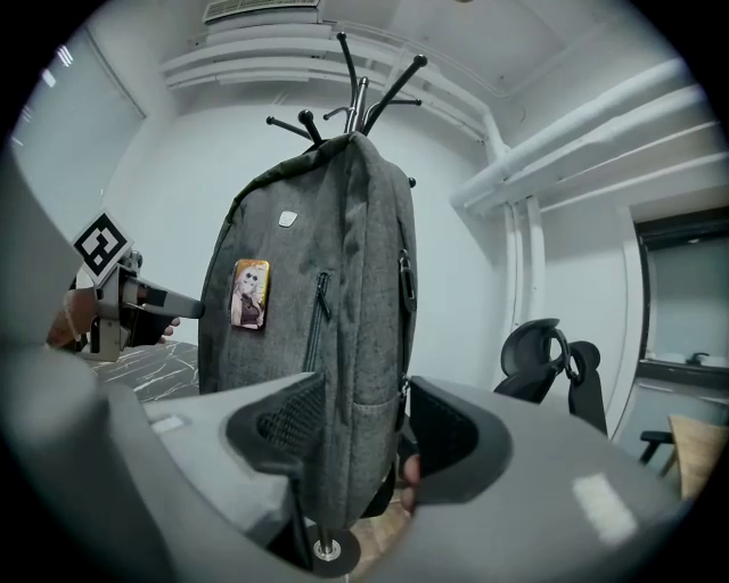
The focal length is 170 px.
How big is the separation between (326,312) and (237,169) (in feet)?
4.49

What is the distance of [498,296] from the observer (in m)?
1.34

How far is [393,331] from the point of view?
0.10 metres

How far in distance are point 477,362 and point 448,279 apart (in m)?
0.79

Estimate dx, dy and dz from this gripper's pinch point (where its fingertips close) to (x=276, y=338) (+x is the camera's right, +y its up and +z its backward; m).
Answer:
(-0.083, 0.004, -0.051)

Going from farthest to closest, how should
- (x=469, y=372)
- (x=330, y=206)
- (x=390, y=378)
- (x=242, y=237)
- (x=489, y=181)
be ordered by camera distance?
(x=469, y=372)
(x=489, y=181)
(x=242, y=237)
(x=330, y=206)
(x=390, y=378)

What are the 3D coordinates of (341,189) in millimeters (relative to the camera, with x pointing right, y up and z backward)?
(-24, 98, -153)

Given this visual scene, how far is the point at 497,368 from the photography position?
1.13 metres

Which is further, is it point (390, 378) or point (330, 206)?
point (330, 206)

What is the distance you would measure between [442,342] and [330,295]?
48.98 inches

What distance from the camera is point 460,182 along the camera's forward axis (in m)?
1.27

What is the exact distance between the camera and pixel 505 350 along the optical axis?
40.4 centimetres

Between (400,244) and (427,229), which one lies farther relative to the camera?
(427,229)

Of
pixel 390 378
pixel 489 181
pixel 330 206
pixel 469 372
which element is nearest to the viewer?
pixel 390 378

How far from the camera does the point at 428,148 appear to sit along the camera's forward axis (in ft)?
3.96

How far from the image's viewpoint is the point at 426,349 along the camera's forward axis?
113.9 centimetres

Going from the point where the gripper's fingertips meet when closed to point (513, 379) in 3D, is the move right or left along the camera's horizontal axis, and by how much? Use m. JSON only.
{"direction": "right", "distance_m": 0.359}

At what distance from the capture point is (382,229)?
3.91 inches

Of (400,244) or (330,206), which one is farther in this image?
(330,206)

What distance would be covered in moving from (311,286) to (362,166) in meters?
0.12

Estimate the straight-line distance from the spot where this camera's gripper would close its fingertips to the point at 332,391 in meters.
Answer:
0.04

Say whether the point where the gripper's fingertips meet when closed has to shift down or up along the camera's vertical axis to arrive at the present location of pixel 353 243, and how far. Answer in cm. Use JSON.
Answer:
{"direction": "up", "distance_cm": 8.4}

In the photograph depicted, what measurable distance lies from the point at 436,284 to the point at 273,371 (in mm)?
1189

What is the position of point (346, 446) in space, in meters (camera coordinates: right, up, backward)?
(-0.013, -0.108, -0.094)

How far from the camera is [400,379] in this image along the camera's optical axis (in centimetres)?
11.5

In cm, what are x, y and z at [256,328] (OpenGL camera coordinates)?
(-10.9, -3.8, -15.3)

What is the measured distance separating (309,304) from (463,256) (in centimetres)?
138.7
